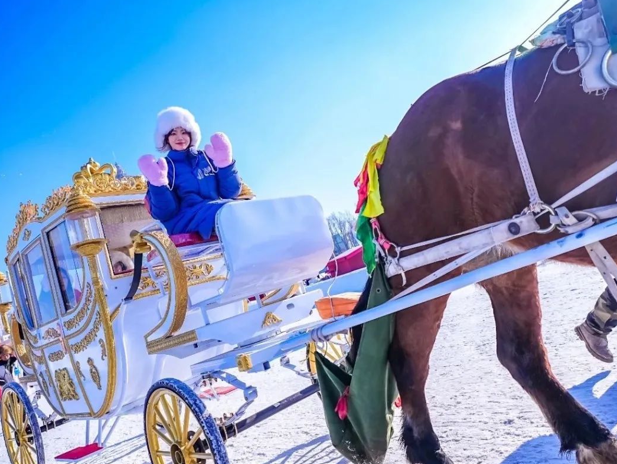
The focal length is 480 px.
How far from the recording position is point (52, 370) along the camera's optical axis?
405cm

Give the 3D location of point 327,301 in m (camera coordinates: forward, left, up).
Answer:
(3.15, -0.13, -0.46)

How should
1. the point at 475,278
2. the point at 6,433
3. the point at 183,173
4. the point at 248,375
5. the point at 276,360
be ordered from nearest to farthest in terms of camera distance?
the point at 475,278 → the point at 276,360 → the point at 183,173 → the point at 6,433 → the point at 248,375

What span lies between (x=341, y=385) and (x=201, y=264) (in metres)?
1.62

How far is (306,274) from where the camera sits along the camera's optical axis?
2.87m

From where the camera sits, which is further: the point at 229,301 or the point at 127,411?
the point at 127,411

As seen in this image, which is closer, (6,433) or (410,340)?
(410,340)

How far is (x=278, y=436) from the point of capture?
3433mm

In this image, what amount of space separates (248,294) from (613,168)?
1873mm

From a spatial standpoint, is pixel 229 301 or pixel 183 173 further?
pixel 183 173

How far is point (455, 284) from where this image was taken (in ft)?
5.32

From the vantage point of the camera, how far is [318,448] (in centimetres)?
304

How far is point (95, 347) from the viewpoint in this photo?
131 inches

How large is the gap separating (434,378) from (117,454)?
2.81m

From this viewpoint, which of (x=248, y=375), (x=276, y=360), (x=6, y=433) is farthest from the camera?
(x=248, y=375)

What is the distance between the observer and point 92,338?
3.34m

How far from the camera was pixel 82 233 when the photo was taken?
318cm

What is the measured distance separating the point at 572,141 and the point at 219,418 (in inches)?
83.1

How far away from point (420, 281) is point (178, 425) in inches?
58.8

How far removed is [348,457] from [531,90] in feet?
5.39

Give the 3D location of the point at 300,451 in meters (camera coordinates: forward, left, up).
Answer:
(3.05, 0.05, -1.41)

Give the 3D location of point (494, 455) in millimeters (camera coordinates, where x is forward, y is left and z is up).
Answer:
(2255, -887, -1065)

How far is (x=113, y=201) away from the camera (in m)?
3.81
